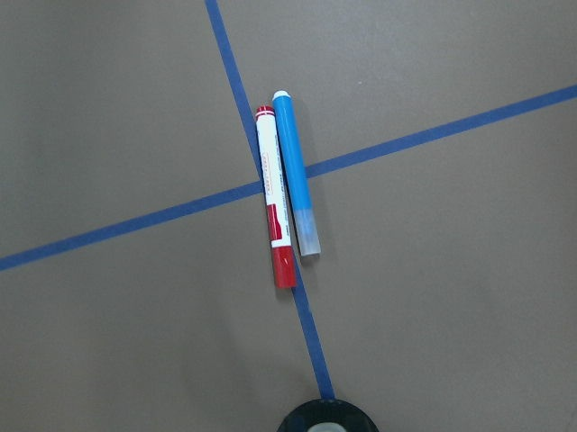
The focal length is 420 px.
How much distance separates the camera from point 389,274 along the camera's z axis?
319 millimetres

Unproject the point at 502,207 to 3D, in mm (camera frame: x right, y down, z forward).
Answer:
(165, -5, 321)

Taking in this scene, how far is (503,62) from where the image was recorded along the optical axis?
0.340 meters

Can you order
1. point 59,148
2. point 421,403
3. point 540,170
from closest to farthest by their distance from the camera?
point 421,403
point 540,170
point 59,148

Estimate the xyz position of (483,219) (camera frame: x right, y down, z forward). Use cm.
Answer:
(15.1, 0.4, 32.1)

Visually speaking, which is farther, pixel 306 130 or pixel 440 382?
pixel 306 130

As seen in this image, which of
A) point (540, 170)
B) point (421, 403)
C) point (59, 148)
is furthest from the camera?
point (59, 148)

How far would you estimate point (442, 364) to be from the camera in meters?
0.306

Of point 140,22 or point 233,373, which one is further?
point 140,22

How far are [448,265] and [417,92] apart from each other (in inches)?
5.58

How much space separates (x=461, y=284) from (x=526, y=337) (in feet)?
0.192

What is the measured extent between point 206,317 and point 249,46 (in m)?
0.229

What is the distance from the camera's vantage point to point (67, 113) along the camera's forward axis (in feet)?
1.171

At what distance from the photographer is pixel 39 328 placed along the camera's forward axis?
1.081ft

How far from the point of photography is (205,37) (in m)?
0.360

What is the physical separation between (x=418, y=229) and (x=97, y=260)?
25.6 cm

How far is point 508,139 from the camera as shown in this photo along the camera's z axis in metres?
0.330

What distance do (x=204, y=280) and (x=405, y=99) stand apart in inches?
8.60

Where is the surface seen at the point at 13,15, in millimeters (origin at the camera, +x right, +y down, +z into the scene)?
(-249, -181, 375)

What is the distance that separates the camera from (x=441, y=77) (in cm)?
34.1

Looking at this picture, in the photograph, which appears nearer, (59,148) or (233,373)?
(233,373)

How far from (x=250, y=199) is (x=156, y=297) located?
0.351ft

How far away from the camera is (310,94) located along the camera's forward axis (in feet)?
1.136
